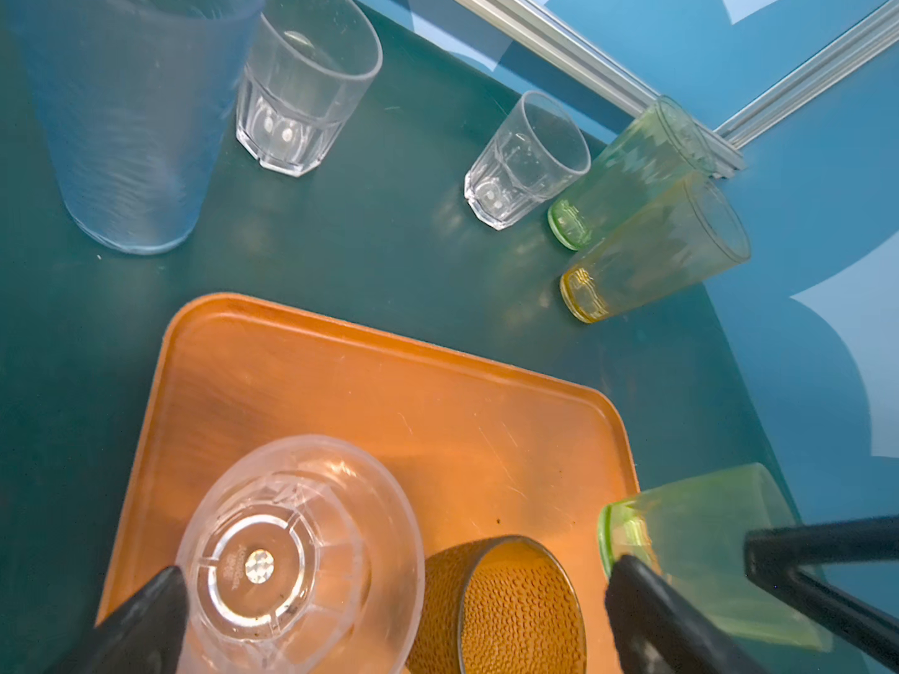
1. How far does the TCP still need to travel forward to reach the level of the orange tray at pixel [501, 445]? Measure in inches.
Still 7.2 inches.
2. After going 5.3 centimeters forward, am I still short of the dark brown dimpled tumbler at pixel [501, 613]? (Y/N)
Y.
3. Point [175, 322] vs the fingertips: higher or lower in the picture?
Point [175, 322] is higher in the picture.
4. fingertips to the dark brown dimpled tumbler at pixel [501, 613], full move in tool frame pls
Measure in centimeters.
The hand-frame displacement from the fingertips to the dark brown dimpled tumbler at pixel [501, 613] is 5.6 centimeters to the right, 12.5 centimeters down and 7.1 centimeters forward.
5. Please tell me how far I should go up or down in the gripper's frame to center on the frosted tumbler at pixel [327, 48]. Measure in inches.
The up/down move of the end effector in its own frame that lines it up with the frosted tumbler at pixel [327, 48] is 5.0 inches up.
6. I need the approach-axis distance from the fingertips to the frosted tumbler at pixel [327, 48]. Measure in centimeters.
The frosted tumbler at pixel [327, 48] is 28.4 centimeters ahead.
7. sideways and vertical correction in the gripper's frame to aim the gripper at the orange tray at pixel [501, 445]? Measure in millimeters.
Aligning the claw with the orange tray at pixel [501, 445] in the end effector's frame takes 81 millimeters to the right and 116 millimeters down.
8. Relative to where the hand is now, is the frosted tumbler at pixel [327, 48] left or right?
The frosted tumbler at pixel [327, 48]? left.
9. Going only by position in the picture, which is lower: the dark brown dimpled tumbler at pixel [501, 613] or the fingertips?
In the picture, the dark brown dimpled tumbler at pixel [501, 613] appears lower than the fingertips.
